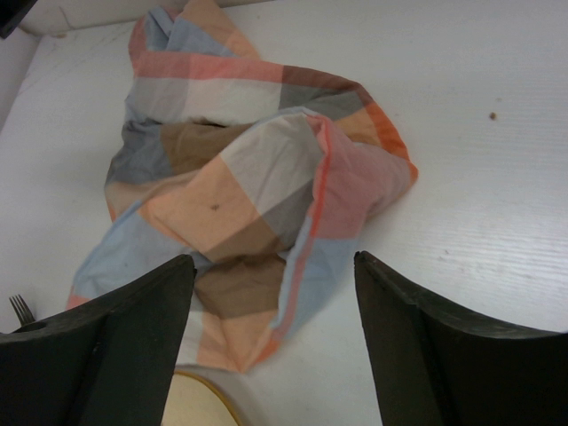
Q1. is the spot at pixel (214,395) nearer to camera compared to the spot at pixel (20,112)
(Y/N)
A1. Y

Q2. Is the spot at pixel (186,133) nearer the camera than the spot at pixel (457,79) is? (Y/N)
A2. N

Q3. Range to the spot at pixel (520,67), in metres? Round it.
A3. 0.30

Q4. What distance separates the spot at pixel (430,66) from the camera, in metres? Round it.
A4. 0.34

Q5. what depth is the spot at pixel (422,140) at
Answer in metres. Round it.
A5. 0.32

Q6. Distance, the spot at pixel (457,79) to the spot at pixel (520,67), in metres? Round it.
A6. 0.05

